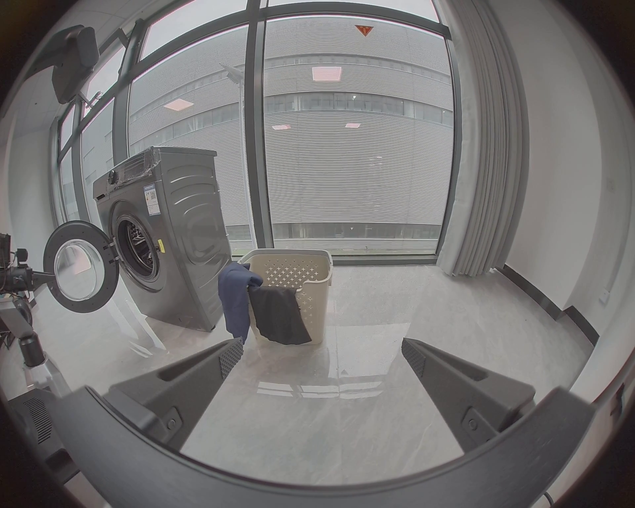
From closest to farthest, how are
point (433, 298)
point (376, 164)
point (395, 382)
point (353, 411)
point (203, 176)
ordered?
point (353, 411) → point (395, 382) → point (203, 176) → point (433, 298) → point (376, 164)

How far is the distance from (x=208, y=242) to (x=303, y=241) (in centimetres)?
74.2

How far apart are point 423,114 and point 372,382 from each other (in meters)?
1.616

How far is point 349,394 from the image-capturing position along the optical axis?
0.492 meters

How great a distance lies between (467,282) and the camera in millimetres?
1034

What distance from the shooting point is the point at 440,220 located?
1243 mm

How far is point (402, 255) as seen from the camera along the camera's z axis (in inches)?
53.64

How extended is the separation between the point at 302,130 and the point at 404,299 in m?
1.262

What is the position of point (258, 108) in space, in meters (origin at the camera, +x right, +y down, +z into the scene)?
(-0.378, -0.918, 0.843)

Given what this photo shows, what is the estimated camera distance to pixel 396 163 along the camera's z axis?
3.520ft

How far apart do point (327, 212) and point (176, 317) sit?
1.146 m

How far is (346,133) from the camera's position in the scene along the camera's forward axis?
39.13 inches

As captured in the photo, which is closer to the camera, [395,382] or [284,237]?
[395,382]

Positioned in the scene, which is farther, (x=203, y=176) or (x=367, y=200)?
(x=367, y=200)

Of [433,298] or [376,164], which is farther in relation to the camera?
[376,164]

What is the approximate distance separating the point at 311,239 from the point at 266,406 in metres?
1.097

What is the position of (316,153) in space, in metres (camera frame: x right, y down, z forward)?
(-0.014, -0.681, 1.059)

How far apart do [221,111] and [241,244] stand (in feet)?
3.451

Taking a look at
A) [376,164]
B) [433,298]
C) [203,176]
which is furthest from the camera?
[376,164]

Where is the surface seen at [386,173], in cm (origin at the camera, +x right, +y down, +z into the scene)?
(48.6, -57.7, 110.6)

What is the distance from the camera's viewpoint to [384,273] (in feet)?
4.004

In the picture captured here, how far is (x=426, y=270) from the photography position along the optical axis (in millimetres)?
1226

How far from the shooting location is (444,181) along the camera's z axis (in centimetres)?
109.9
